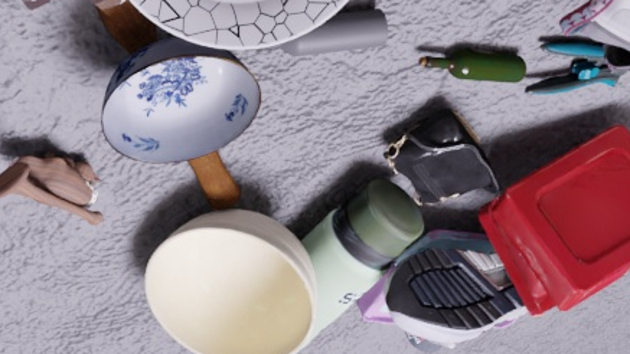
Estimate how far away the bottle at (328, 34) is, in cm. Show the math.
Edges: (283, 44), (388, 29)
Physical size: about 8.2 cm
Apparent size = sqrt((388 - 283)^2 + (44 - 29)^2) = 106 px
Focal length: about 1320 px
Distance = focal length * physical size / apparent size = 1320 * 8.2 / 106 = 102.1 cm
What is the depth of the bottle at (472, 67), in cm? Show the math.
Edges: (418, 61), (526, 68)
Physical size: about 9.2 cm
Apparent size = sqrt((526 - 418)^2 + (68 - 61)^2) = 108 px
Distance = focal length * physical size / apparent size = 1320 * 9.2 / 108 = 112.4 cm
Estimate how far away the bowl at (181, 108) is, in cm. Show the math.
Edges: (103, 102), (260, 102)
Physical size: about 11.2 cm
Apparent size = 260 - 103 = 157 px
Distance = focal length * physical size / apparent size = 1320 * 11.2 / 157 = 94.2 cm
